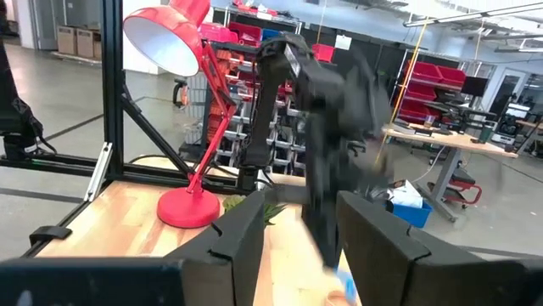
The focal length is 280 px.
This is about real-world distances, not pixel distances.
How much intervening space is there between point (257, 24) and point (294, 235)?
153.68 inches

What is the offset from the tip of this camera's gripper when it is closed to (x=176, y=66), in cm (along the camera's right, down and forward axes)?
(-17.1, -16.6, 34.7)

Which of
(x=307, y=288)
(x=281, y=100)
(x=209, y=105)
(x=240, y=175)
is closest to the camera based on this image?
(x=307, y=288)

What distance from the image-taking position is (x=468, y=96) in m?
4.082

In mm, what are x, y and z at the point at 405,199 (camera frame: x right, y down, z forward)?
(1180, 391, 2441)

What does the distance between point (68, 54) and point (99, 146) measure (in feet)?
13.911

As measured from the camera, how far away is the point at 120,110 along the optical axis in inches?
26.55

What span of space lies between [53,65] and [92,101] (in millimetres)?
2285

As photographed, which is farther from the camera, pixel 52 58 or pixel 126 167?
pixel 52 58

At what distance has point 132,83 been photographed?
5.098 meters

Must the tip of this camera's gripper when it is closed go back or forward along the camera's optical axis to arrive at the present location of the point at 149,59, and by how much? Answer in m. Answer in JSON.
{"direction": "forward", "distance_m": 0.354}

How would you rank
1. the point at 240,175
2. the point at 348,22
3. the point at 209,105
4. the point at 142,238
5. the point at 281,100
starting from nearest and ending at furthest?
the point at 142,238 → the point at 240,175 → the point at 281,100 → the point at 209,105 → the point at 348,22

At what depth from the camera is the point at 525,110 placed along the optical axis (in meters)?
5.019

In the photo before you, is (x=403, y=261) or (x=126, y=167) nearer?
(x=403, y=261)

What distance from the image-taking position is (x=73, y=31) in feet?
17.861

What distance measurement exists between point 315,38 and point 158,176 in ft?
15.426

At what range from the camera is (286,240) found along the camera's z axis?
63.3 cm

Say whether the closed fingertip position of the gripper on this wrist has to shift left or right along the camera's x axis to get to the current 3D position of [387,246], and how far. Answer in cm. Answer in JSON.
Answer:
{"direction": "right", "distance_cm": 1.8}

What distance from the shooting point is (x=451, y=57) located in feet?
16.743

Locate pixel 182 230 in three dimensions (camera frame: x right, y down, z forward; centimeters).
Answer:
(-19.6, 16.4, 59.9)

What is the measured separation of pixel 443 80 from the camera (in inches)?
184.98

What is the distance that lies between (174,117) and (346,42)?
10.602ft

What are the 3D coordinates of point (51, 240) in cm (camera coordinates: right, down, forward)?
(-41.2, 15.8, 50.8)

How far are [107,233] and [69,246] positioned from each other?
64 mm

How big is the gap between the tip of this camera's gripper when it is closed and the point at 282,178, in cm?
82.5

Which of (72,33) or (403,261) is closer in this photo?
(403,261)

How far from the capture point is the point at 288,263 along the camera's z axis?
22.38 inches
